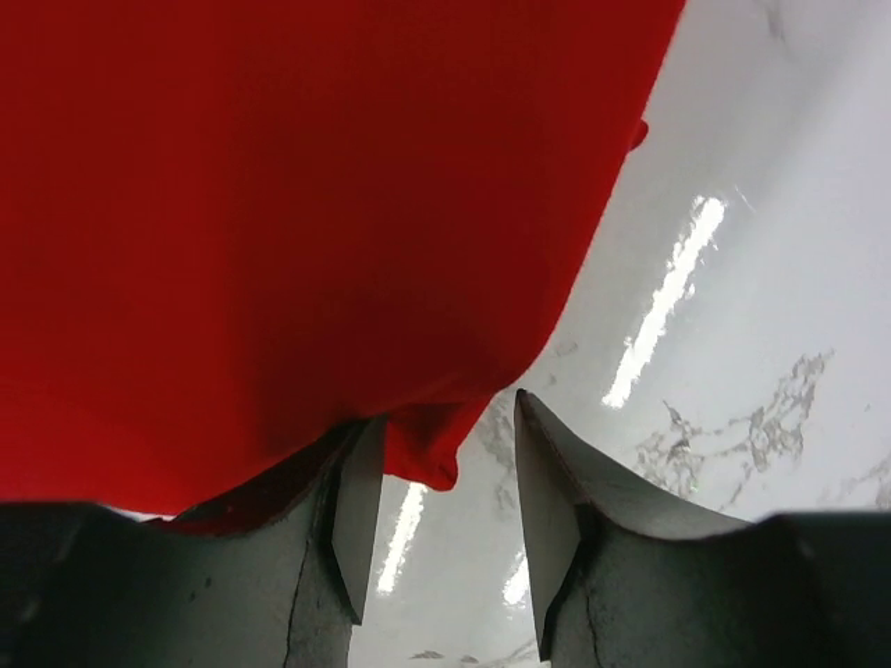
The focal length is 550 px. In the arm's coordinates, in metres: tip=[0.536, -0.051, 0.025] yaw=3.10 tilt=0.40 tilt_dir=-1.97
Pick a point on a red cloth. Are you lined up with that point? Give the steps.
Red cloth: at (288, 219)
Where the gripper would land: (446, 404)
Offset right in the image ≈ -0.034 m
Offset up in the image ≈ 0.053 m
Image right, in the arm's axes = (cos(yaw), sin(yaw)) = (cos(3.10), sin(3.10)) = (-0.999, 0.042)
Image up, in the arm's axes = (-sin(yaw), cos(yaw)) = (-0.042, -0.999)
Move = offset right × image right + offset up × image up = -0.034 × (-0.999, 0.042) + 0.053 × (-0.042, -0.999) = (0.032, -0.054) m
New position = tip + move = (0.536, -0.051) + (0.032, -0.054) = (0.568, -0.105) m
Length of the move = √(0.032² + (-0.054)²) = 0.063 m
Lined up (within 0.02 m)? 0.063 ≥ 0.02, so no
